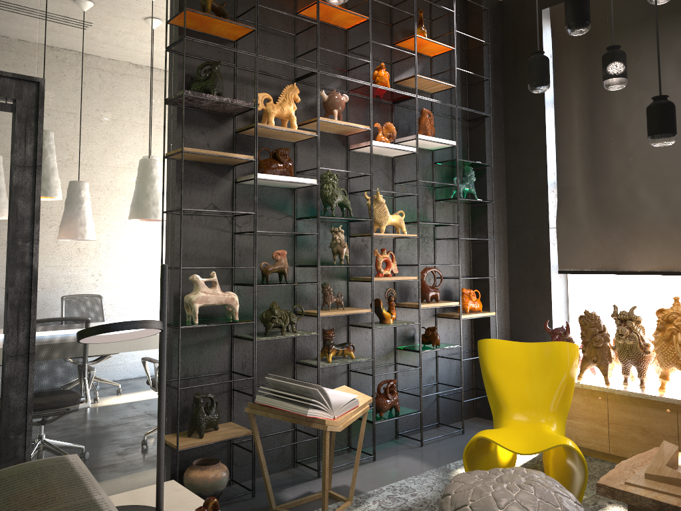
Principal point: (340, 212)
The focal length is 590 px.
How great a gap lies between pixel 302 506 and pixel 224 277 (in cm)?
145

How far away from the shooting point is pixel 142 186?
357 centimetres

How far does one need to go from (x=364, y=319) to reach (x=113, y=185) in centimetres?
212

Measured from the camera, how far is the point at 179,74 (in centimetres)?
371

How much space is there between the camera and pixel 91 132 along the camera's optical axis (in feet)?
11.2

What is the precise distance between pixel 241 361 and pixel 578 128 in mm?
3409

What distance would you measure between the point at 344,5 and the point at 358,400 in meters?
2.98

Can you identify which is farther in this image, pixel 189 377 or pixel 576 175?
pixel 576 175

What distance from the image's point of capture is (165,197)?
144 inches

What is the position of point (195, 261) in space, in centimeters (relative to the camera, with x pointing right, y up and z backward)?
(-91, -30, -369)

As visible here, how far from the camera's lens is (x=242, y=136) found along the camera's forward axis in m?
3.97

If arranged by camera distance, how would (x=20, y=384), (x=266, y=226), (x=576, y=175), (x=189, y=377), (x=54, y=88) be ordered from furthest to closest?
(x=576, y=175) > (x=266, y=226) > (x=189, y=377) > (x=54, y=88) > (x=20, y=384)

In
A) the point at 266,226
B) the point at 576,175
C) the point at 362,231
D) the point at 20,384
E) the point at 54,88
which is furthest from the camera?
the point at 576,175

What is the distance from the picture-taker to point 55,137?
3.27 m

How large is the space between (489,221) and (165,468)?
133 inches

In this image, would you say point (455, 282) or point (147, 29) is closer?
point (147, 29)

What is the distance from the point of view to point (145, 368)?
351 centimetres

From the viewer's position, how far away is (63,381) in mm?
3219

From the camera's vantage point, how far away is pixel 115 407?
11.1 feet

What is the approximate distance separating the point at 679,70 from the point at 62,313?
4573mm

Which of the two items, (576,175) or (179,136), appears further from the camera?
(576,175)

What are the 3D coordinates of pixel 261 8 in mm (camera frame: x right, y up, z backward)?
(-559, 1439, -4140)

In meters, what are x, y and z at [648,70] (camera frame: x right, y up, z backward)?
(2.42, 1.11, -4.62)
